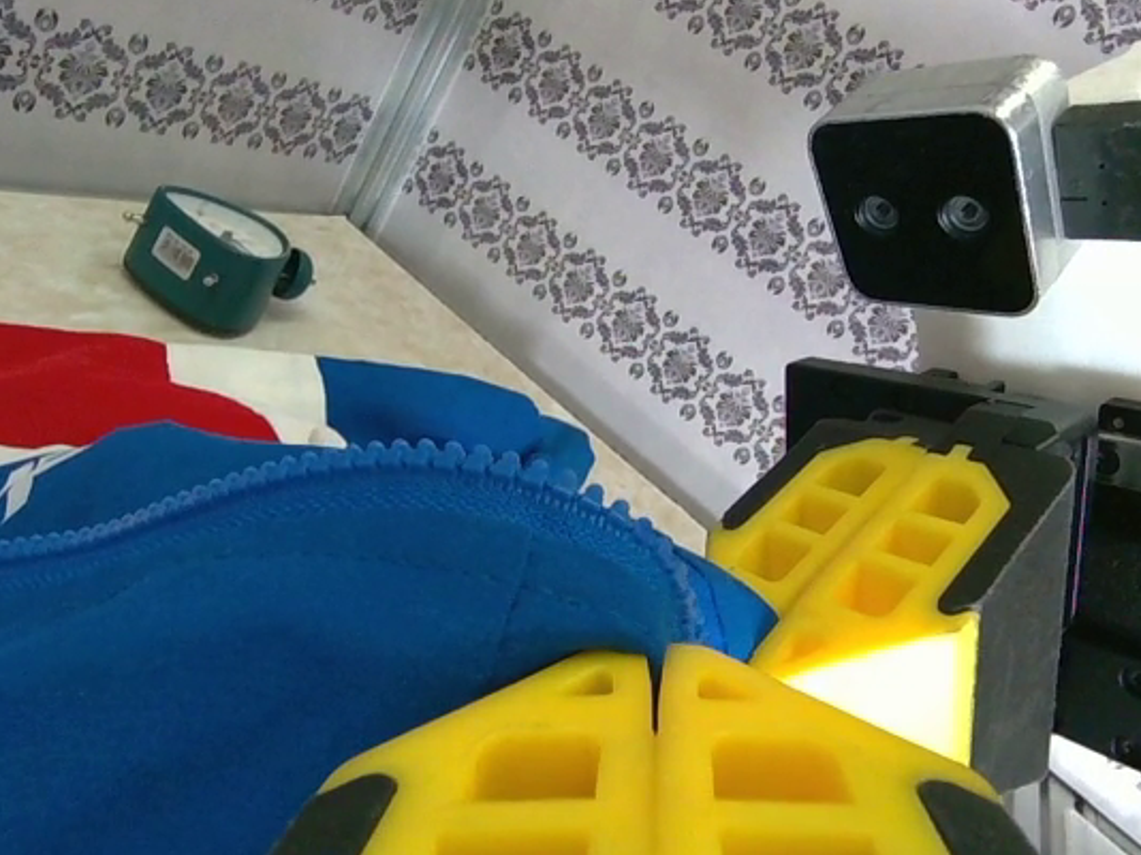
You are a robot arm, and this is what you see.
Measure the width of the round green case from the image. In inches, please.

3.4 inches

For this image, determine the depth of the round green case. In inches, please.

19.4 inches

